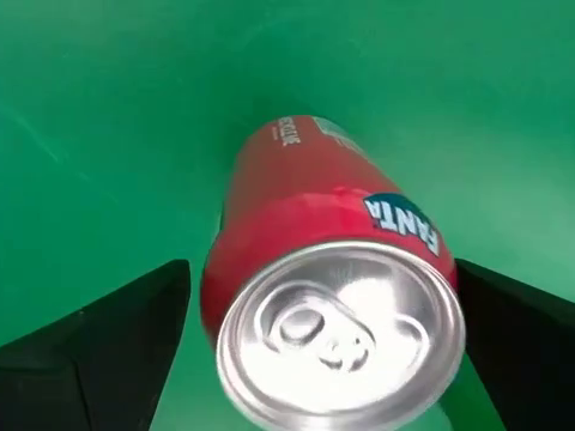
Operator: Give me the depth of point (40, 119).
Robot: I'd say 180 millimeters.
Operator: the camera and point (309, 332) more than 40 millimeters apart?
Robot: Yes
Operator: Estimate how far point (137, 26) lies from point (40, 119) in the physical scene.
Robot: I get 64 millimeters.
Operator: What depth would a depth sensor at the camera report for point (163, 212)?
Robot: Roughly 202 millimeters.
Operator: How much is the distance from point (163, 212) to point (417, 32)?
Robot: Estimated: 149 millimeters.
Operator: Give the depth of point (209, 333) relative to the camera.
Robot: It's 86 millimeters away.
